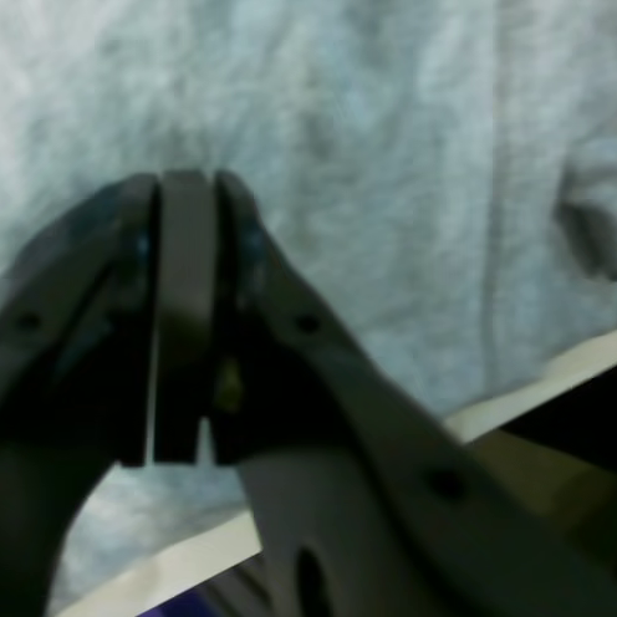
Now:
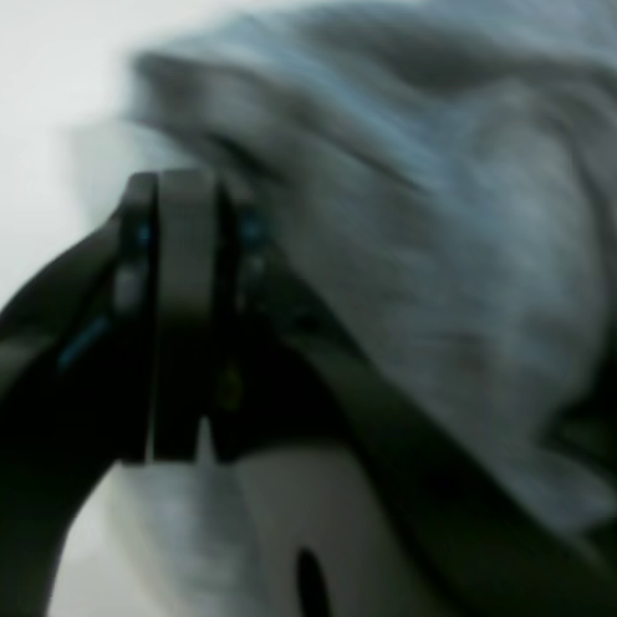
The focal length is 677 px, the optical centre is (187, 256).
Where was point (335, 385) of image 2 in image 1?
on the gripper
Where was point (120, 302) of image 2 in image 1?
on the gripper
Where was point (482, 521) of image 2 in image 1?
on the gripper
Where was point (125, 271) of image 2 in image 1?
on the gripper
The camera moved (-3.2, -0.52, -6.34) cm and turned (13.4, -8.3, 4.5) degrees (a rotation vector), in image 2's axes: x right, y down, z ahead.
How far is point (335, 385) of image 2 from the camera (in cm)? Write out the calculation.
Same point in image 1: it moves with the camera, so can't triangulate
Depth by eye ≈ 7.6 cm
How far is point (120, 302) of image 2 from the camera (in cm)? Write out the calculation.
Same point in image 1: it moves with the camera, so can't triangulate
Depth by eye ≈ 9.3 cm
